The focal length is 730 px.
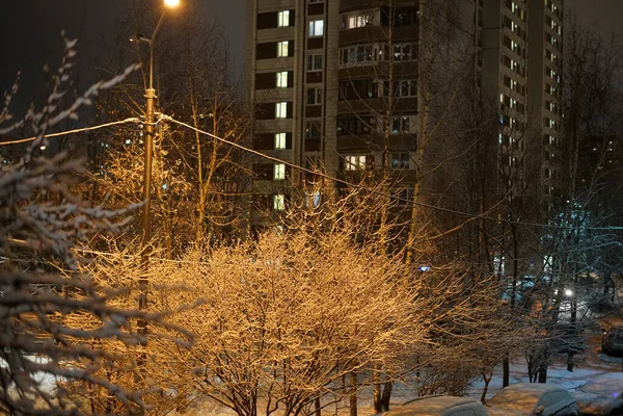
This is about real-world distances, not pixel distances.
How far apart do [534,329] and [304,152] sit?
36410mm

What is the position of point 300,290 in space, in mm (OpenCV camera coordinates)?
(-178, 1345, 11820)

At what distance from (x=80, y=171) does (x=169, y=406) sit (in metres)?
9.33

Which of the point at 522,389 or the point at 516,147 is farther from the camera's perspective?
the point at 516,147

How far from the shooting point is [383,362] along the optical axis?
12539 mm

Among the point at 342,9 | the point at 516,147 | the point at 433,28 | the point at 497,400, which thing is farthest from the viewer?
the point at 342,9

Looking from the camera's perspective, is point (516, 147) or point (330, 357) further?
point (516, 147)

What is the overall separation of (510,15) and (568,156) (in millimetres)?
52391

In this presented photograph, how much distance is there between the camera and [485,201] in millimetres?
27062

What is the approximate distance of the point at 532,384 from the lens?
17516 millimetres

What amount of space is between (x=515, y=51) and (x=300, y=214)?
65648 millimetres

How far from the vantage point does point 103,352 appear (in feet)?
10.9

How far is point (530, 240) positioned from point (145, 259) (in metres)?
19.3

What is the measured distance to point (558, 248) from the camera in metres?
25.0

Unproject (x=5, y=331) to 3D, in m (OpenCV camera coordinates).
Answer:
(-1.36, 0.55, 3.23)

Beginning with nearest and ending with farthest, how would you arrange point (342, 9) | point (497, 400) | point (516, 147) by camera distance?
1. point (497, 400)
2. point (516, 147)
3. point (342, 9)

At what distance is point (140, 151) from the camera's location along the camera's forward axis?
792 inches

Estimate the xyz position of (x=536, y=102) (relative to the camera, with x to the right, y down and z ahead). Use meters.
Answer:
(24.57, -11.52, 79.31)

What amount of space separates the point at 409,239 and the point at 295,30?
41377mm

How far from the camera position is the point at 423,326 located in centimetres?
1576

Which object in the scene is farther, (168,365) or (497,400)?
(497,400)

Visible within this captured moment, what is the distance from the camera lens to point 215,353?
1172 centimetres

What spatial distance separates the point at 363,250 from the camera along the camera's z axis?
1447 cm
